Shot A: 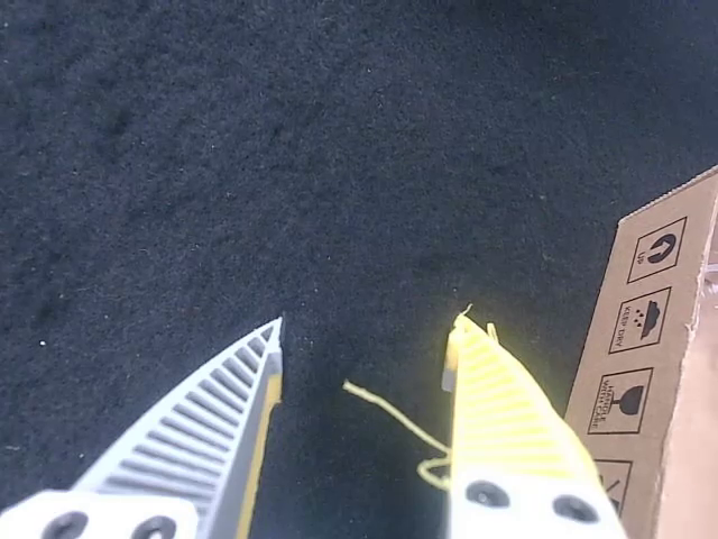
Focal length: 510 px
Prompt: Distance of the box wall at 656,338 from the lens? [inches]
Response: about 6.7 inches

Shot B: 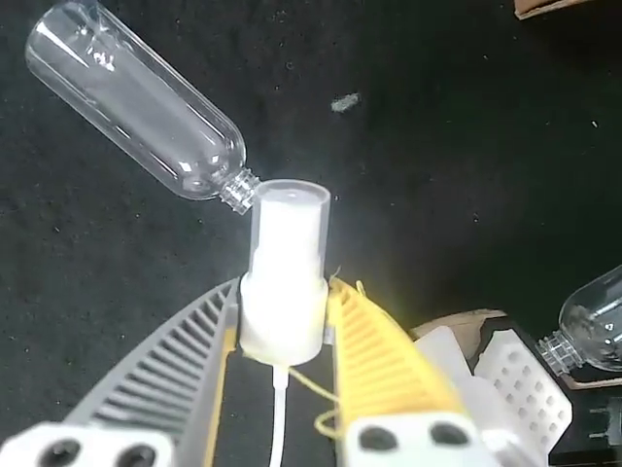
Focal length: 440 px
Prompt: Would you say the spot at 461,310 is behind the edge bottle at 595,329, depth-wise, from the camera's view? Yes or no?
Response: yes

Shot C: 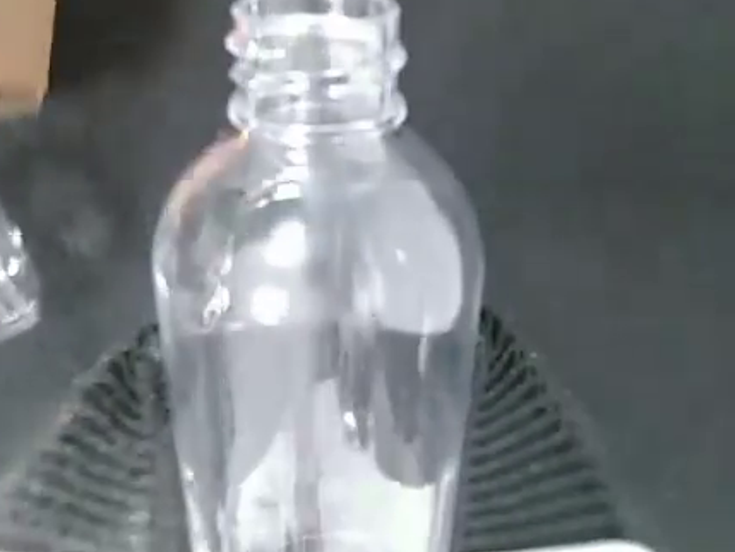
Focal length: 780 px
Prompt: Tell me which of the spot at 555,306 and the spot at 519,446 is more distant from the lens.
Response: the spot at 555,306

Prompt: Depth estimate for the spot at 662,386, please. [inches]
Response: about 9.0 inches

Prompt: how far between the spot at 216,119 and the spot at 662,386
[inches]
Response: about 5.8 inches

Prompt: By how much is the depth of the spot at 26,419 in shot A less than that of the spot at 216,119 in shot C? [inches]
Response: 1.9 inches

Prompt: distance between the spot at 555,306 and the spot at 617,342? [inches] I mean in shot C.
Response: about 0.8 inches

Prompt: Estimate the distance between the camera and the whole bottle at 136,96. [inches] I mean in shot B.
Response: about 7.5 inches

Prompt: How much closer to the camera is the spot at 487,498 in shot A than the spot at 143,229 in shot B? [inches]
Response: 6.6 inches

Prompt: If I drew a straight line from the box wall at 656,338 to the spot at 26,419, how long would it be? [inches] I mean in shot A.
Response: about 7.8 inches

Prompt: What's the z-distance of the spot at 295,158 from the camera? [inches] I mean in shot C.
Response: about 3.9 inches

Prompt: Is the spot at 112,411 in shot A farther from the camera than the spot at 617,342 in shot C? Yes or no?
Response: no

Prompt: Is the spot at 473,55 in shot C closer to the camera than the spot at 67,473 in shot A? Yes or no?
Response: no

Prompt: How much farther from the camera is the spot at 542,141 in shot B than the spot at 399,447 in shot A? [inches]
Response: 1.3 inches

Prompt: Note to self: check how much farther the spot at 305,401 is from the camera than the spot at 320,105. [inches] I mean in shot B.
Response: about 1.9 inches

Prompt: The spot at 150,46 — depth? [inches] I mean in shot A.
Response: about 7.8 inches

